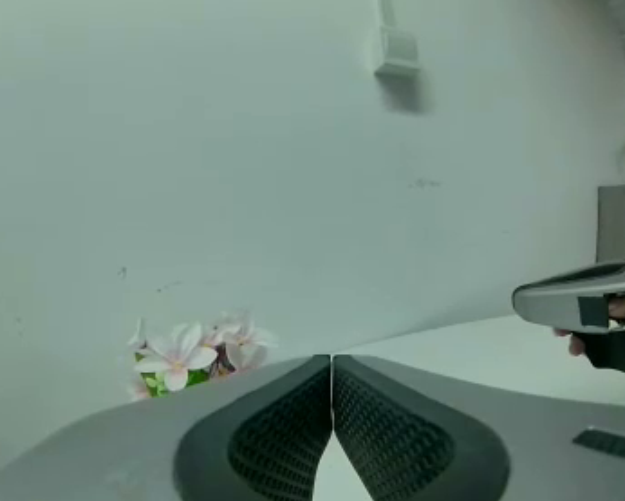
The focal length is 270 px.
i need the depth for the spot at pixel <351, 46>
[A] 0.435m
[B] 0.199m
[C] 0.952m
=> [A] 0.435m
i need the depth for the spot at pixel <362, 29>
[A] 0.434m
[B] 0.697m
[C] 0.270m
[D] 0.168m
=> [A] 0.434m
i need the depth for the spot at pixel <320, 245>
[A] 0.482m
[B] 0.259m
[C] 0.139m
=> [A] 0.482m
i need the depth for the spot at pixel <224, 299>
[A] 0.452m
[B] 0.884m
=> [A] 0.452m
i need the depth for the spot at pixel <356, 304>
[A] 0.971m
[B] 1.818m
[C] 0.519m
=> [C] 0.519m
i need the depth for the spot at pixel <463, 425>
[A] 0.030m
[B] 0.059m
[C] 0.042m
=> [B] 0.059m
